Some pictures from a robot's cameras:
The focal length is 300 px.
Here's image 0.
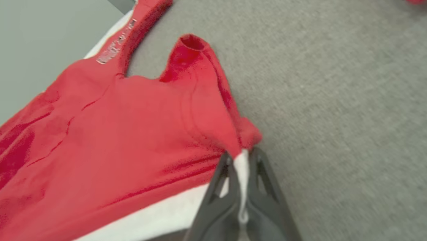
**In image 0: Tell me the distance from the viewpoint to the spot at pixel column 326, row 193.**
0.112 metres

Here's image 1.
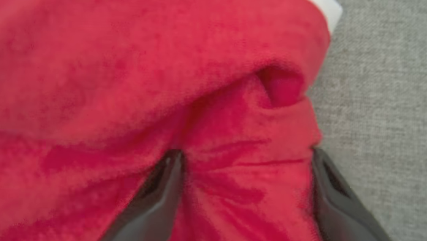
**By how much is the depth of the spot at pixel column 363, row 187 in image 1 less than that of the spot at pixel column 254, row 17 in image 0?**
0.108 metres

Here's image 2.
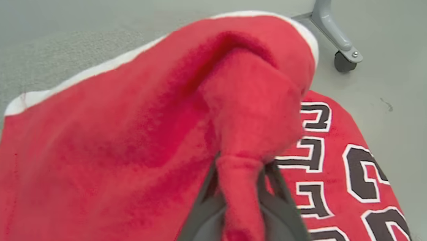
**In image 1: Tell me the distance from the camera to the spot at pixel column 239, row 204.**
0.088 metres

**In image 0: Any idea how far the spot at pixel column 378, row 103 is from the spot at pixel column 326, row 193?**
0.041 metres

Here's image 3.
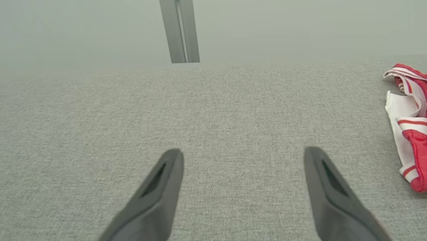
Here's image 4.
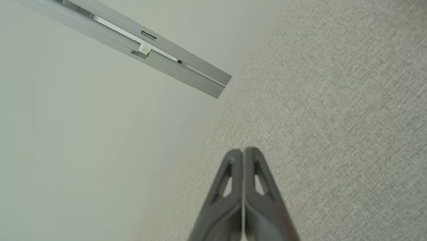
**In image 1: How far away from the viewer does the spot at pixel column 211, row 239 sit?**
0.088 metres

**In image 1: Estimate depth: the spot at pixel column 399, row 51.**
0.098 metres

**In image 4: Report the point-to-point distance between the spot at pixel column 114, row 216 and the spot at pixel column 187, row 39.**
0.649 metres

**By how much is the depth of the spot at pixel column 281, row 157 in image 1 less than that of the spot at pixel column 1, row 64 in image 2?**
0.205 metres

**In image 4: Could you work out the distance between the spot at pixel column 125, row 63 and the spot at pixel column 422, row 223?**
0.720 metres

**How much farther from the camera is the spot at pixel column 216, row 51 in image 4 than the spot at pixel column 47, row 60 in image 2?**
0.459 metres

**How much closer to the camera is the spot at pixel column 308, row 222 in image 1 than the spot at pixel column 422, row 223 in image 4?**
0.054 metres

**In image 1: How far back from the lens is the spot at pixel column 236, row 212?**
0.088 metres

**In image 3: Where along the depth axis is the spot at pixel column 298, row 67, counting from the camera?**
0.426 metres

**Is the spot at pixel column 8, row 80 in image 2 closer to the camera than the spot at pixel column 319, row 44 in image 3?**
Yep

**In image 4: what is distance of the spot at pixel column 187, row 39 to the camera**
0.737 metres

